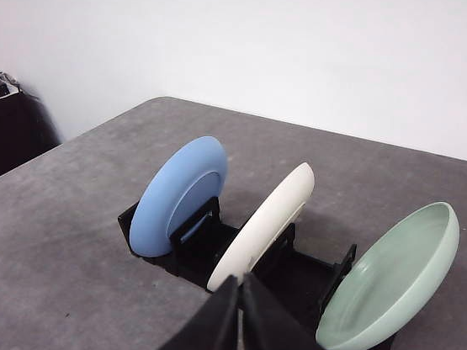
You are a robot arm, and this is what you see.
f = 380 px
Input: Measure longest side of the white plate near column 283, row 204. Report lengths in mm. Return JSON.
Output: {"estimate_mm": 175}
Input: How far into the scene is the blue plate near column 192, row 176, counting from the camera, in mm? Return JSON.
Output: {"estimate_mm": 491}
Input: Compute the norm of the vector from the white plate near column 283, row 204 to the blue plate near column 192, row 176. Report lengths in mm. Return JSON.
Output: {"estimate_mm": 144}
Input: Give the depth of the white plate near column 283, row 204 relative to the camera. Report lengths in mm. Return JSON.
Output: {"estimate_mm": 402}
